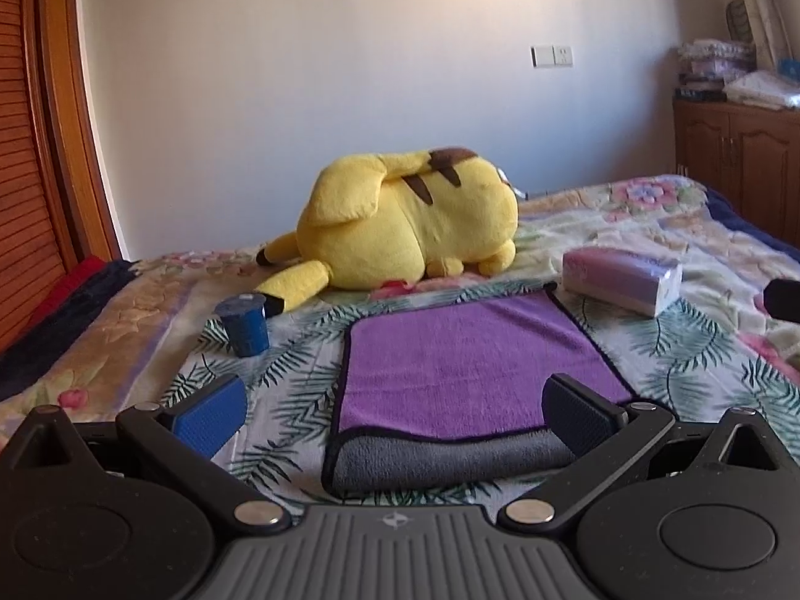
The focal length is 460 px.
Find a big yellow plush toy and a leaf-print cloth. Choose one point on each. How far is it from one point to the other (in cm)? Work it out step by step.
Big yellow plush toy: pixel (378, 221), depth ≈ 74.9 cm
Leaf-print cloth: pixel (717, 352), depth ≈ 42.7 cm
Difference in the image plane ≈ 43.4 cm
Depth difference = 74.9 - 42.7 = 32.2 cm
Distance = √(difference in the image plane² + depth difference²) = √(43.4² + 32.2²) = 54.0 cm
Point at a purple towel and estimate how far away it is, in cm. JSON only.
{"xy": [460, 374], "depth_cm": 47.5}
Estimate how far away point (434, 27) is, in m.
1.587
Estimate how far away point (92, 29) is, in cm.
145.6
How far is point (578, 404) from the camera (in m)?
0.110
